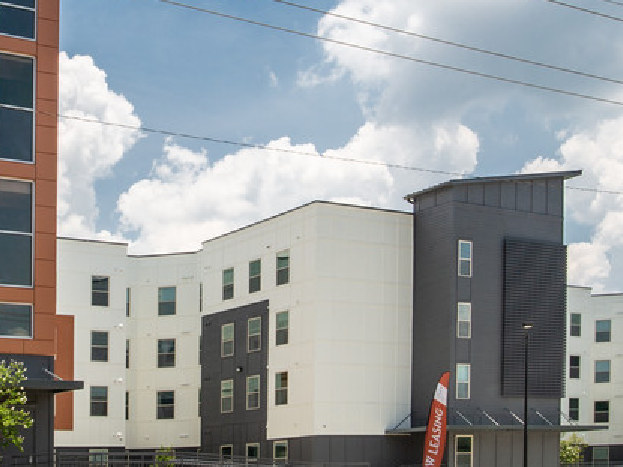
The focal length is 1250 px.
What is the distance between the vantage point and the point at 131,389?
72028 mm

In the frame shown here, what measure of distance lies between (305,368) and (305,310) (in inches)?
107

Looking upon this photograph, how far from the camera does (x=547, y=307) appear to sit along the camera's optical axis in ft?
205

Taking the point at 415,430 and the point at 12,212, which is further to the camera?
the point at 415,430

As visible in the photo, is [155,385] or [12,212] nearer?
[12,212]

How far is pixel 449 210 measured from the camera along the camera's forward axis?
196 feet

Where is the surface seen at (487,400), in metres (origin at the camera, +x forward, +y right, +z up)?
(60.28, 8.17, -7.74)

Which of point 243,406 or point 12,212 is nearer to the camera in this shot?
point 12,212

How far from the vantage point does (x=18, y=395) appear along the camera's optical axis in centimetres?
3278

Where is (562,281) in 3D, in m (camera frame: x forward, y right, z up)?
(63.27, 12.32, -2.31)

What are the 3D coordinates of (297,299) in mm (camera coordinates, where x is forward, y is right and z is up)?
(60535, -680, -3130)

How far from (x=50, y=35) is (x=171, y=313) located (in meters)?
37.1

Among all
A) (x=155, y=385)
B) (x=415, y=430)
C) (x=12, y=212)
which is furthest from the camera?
(x=155, y=385)

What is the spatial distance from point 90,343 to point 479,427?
22326mm

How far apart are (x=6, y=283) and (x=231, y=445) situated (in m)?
32.9

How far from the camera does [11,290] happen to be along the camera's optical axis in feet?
116

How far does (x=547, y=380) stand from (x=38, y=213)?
33.1 m

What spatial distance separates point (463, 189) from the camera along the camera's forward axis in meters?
60.0

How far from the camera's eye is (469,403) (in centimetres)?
5963

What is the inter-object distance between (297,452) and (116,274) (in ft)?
52.9

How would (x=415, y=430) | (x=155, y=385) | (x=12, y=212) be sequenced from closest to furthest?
(x=12, y=212) < (x=415, y=430) < (x=155, y=385)

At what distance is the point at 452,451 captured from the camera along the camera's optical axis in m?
59.4

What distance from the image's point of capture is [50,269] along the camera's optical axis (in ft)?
119
